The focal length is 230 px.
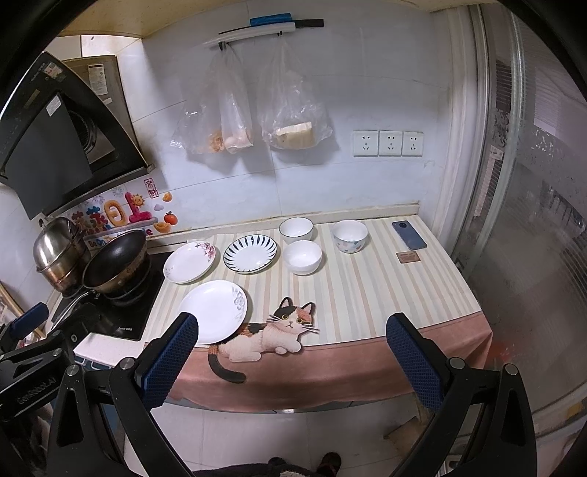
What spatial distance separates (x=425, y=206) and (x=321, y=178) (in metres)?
0.452

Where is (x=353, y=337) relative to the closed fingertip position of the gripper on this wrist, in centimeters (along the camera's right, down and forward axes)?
(14.4, 16.8, 37.3)

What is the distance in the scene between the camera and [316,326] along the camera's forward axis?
536 millimetres

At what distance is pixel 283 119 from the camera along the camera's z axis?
54.5 cm

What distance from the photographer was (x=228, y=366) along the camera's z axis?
476mm

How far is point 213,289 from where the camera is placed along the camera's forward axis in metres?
0.670

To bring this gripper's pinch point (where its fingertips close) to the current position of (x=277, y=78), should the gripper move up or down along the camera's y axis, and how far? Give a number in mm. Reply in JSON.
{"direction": "up", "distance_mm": 497}

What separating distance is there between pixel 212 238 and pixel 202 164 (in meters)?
0.300

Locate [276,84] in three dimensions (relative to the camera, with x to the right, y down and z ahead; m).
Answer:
(-0.044, -0.446, 0.491)

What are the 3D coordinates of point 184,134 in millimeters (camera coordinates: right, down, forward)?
(-313, -340, 547)

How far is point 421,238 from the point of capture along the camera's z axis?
2.371 ft

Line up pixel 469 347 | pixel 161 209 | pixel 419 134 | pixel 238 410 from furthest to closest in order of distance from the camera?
1. pixel 161 209
2. pixel 419 134
3. pixel 238 410
4. pixel 469 347

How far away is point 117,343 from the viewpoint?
52.0 cm

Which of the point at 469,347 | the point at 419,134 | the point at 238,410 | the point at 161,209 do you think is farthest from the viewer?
the point at 161,209

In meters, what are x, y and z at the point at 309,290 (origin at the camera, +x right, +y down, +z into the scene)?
(0.046, 0.110, 0.625)

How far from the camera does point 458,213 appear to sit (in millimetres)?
642

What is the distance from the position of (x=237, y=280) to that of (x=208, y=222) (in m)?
0.307

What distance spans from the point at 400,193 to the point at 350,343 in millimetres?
591

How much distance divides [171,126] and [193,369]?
0.718m

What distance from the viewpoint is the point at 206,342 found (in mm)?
530

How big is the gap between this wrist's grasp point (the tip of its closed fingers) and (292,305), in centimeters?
47.1

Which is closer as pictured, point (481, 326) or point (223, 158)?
point (481, 326)

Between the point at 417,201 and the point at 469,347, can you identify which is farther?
the point at 417,201

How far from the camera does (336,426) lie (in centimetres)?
89.0

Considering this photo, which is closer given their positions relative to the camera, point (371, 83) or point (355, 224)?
point (371, 83)

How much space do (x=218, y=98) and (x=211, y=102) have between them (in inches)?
0.85

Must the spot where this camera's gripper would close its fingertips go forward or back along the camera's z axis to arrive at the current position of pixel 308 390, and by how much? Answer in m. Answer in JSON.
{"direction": "forward", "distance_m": 0.327}
